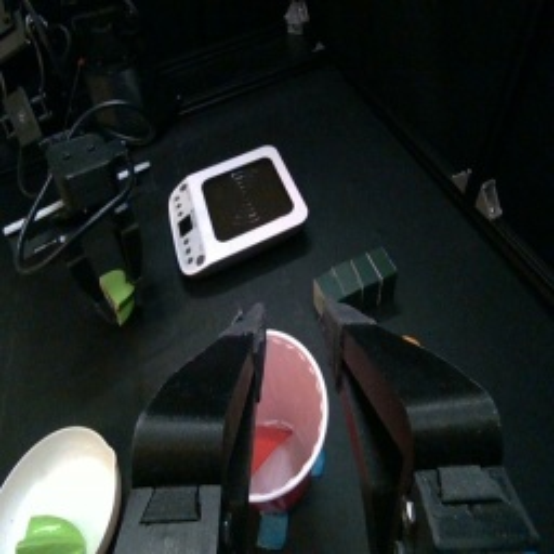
**Question:** How far into the scene is point (174, 468), counting from the camera?
**Answer:** Estimated at 2.4 inches.

**Question:** From where this photo was taken, how far away is point (126, 31)?
**Answer:** Point (126, 31) sits about 21.9 inches away.

**Question:** Between point (126, 31) and point (336, 414), what's the distance?
**Answer:** roughly 21.8 inches

**Question:** Need the farther of point (176, 459) and point (100, 252) from the camera.
**Answer:** Point (100, 252) is the farther one.

**Question:** Next, the distance between point (63, 275) and point (174, 468).
**Answer:** The distance is about 20.5 inches.

